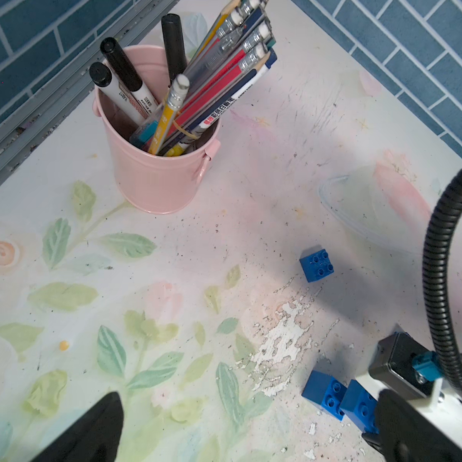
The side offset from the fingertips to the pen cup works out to 79 mm to the left.
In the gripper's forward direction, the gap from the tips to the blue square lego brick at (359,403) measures 95 mm.
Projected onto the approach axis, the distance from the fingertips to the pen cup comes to 163 mm.
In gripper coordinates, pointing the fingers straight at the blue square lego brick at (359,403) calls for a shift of 105 mm to the right and 148 mm down.
